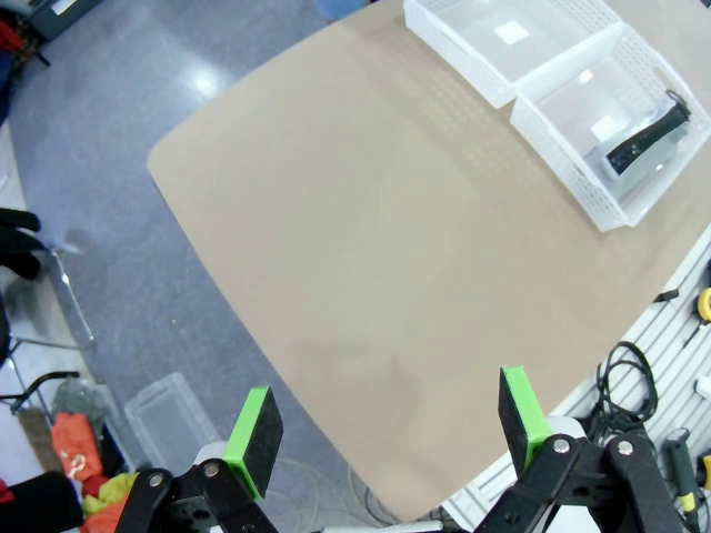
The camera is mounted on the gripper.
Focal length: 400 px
Please report the distance between the lens and the spot at pixel (632, 230). About 1.5 ft.
Report the depth value at the spot at pixel (229, 311). About 4.6 ft.
From this vantage point, how far off is the spot at pixel (651, 231)? About 1.5 ft.
What's the 3D distance the spot at pixel (651, 231) to the spot at pixel (283, 463)? About 4.3 ft.
From this vantage point, how far off is the spot at pixel (283, 463)? About 4.3 ft.
